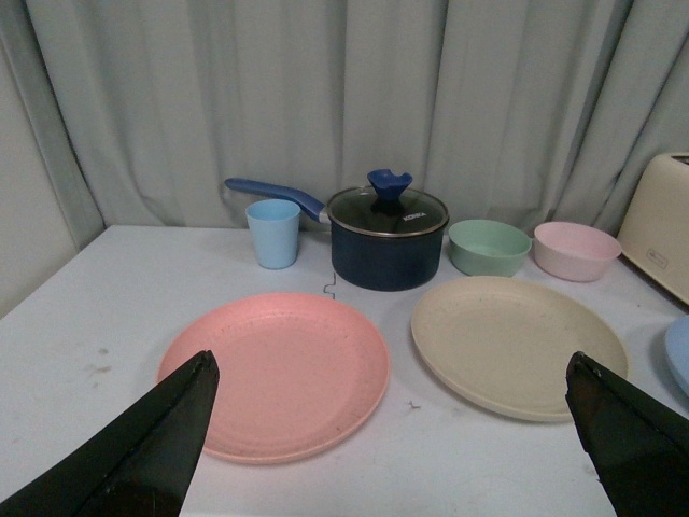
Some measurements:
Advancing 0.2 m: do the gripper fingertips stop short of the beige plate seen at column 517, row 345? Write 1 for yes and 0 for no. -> 1
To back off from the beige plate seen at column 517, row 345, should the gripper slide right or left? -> left
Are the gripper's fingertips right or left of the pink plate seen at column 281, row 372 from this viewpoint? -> right
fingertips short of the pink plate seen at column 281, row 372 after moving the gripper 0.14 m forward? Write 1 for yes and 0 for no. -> 1
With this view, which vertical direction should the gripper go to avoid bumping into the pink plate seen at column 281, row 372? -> up
